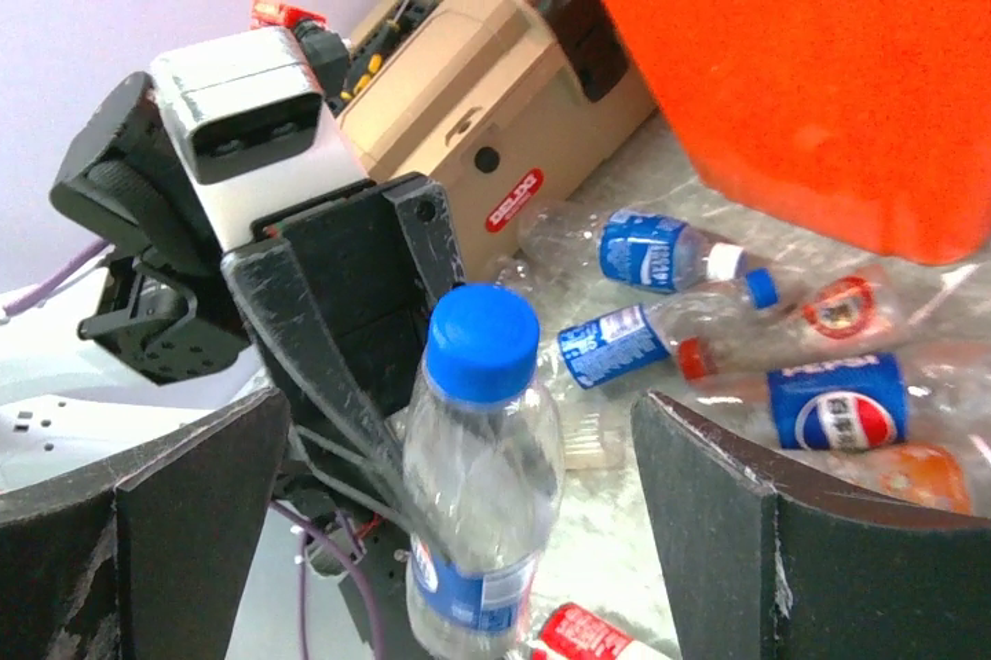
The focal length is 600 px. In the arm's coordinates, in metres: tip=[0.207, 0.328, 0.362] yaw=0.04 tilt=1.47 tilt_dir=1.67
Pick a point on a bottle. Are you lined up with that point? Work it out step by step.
Bottle: at (851, 404)
Spot straight below the gripper: (480, 415)
Gap right in the picture ≈ 0.091 m
Gap up in the picture ≈ 0.096 m
Picture right, in the arm's axes = (cos(yaw), sin(yaw)) = (cos(0.04), sin(0.04)) = (0.999, 0.040)
Picture up, in the arm's axes = (-sin(yaw), cos(yaw)) = (-0.040, 0.999)
Move = gap right · picture right + gap up · picture up = 0.091 · (0.999, 0.040) + 0.096 · (-0.040, 0.999) = (0.087, 0.100) m
Target = tip + move = (0.207, 0.328) + (0.087, 0.100) = (0.294, 0.428) m
Length of the move = √(0.087² + 0.100²) = 0.133 m
Lined up (within 0.02 m)? 0.133 ≥ 0.02, so no
